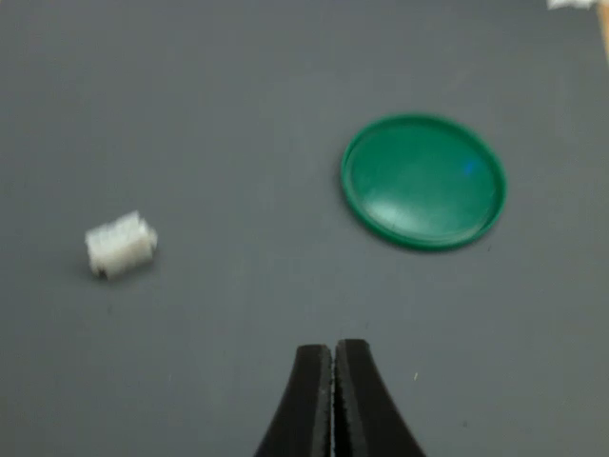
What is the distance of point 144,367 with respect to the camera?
163 millimetres

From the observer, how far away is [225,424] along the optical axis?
140 mm
